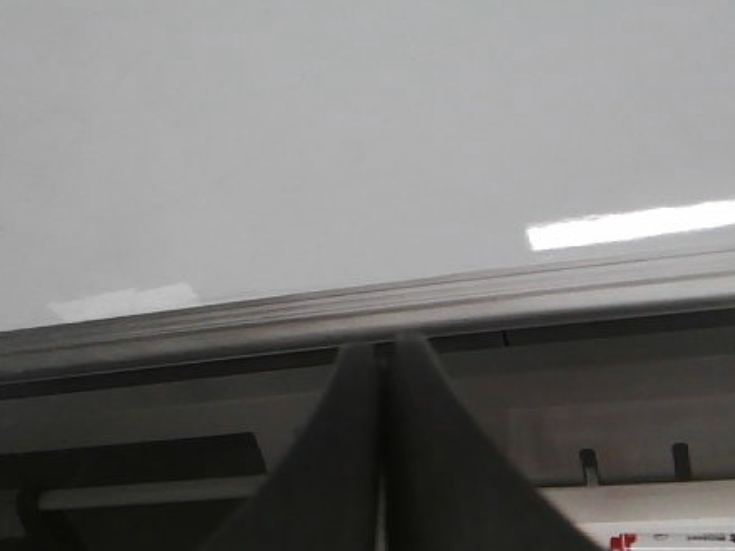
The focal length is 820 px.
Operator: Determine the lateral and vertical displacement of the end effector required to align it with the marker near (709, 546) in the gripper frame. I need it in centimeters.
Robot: right 13.7 centimeters, then down 19.7 centimeters
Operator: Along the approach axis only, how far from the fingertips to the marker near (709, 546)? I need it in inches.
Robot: approx. 6.7 inches
